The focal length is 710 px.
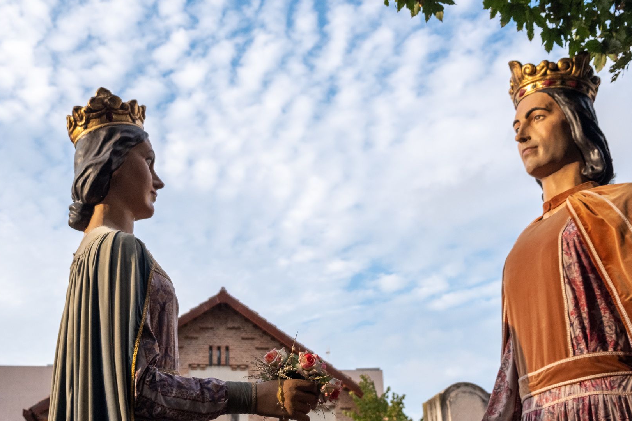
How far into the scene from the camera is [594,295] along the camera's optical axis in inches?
125

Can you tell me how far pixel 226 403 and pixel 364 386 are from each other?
17.3 metres

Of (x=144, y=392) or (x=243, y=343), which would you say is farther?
(x=243, y=343)

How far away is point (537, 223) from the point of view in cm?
379

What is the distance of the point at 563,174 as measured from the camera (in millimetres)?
3728

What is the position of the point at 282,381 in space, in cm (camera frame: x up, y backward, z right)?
(-74, -306, -15)

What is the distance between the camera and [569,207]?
3387 mm

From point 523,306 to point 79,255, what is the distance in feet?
7.09

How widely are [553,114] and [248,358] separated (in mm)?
18336

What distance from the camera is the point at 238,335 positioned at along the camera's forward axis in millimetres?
21977

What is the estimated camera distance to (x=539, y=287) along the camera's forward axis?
134 inches

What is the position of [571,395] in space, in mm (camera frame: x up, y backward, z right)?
(-786, -3033, 1084)

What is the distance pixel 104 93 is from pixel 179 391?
1.74 m

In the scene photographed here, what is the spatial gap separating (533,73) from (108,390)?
2751mm

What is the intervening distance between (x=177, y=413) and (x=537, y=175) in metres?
2.22

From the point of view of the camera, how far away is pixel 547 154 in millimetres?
3726

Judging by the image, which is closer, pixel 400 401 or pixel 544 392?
pixel 544 392

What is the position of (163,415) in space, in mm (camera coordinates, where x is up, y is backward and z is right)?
(-818, -2831, -611)

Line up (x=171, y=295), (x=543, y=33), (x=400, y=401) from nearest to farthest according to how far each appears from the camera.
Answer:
(x=171, y=295)
(x=543, y=33)
(x=400, y=401)

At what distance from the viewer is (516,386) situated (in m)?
3.58

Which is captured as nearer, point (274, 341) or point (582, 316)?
point (582, 316)

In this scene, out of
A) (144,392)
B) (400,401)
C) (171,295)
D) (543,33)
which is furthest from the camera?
(400,401)

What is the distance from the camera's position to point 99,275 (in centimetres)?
314
